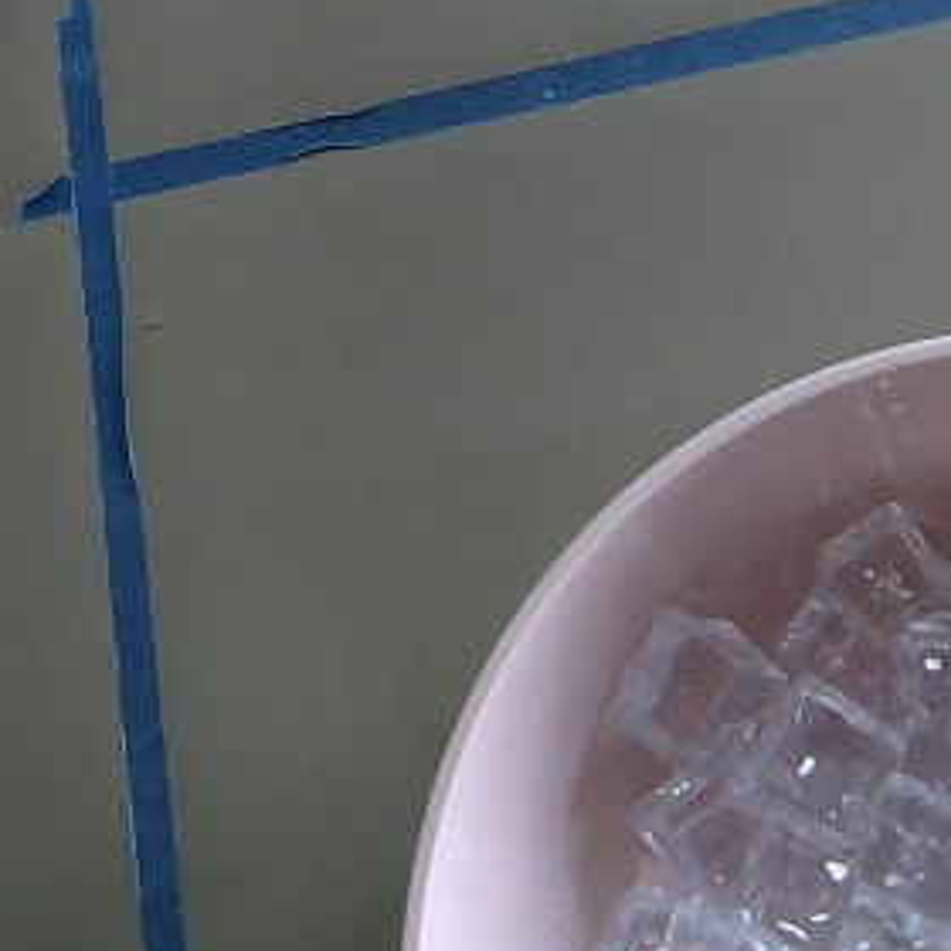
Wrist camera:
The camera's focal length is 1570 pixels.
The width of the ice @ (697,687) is 25 mm.
